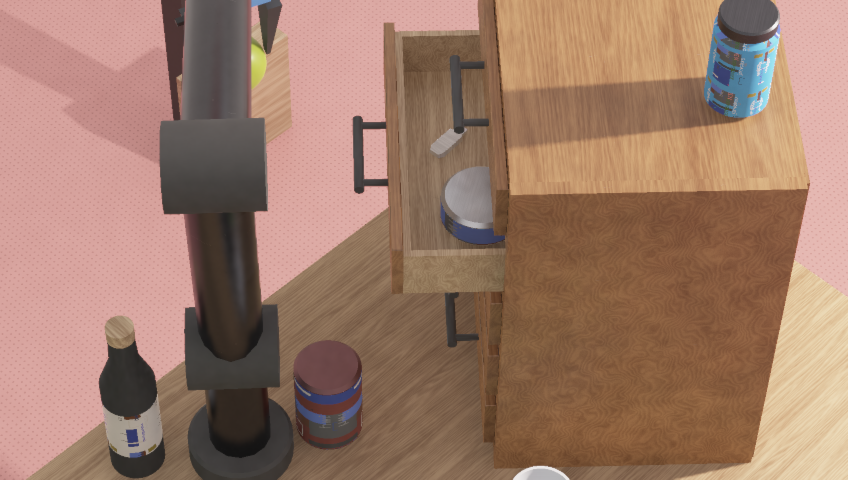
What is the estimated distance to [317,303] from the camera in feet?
8.856

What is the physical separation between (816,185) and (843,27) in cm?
40.6

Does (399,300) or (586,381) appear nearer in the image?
(586,381)

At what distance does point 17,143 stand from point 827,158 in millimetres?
1442

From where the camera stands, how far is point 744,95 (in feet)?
7.346

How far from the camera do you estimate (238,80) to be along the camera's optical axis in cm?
221.9

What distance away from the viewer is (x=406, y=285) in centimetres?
234.2

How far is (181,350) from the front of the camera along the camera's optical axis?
3844 millimetres

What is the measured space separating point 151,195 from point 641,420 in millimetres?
1743

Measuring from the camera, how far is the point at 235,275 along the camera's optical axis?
224.9 centimetres

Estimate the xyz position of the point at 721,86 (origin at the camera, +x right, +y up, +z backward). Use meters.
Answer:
(0.287, 0.148, -2.240)

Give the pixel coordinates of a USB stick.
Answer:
[446,143]

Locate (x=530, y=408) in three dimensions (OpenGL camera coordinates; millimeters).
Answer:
(113, -179, -2469)

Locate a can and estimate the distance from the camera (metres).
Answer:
[328, 394], 2.484 metres

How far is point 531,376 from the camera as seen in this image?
2.425m

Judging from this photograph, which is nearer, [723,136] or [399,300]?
[723,136]

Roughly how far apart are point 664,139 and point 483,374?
406 mm

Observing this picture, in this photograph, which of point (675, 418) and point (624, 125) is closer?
point (624, 125)

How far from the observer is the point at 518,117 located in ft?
7.442
